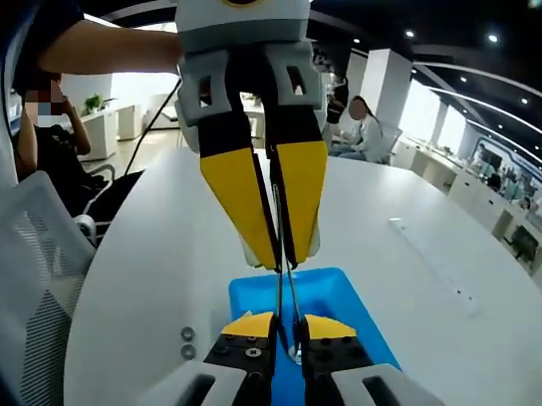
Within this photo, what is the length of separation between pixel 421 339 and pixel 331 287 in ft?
0.50

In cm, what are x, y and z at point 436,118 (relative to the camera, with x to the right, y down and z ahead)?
(403.1, -223.4, 374.5)

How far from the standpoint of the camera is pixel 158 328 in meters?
0.17

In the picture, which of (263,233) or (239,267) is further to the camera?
(239,267)

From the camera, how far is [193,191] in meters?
0.42

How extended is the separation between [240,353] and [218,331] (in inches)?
5.68

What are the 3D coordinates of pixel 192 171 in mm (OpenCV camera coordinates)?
(-200, -82, 510)

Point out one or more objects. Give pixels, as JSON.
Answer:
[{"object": "tweezers", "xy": [279, 296]}]

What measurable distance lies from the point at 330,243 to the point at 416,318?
18.7cm

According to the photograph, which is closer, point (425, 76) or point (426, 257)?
point (426, 257)

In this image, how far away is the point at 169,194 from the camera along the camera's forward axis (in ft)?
1.31

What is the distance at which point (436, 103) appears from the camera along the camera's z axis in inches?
140.28

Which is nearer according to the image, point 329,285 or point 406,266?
point 329,285

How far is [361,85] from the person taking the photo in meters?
3.64

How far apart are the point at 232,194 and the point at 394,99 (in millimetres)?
4494

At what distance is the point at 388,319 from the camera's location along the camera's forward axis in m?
0.21

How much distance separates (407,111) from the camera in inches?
141.90

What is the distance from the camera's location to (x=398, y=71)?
2.93 meters
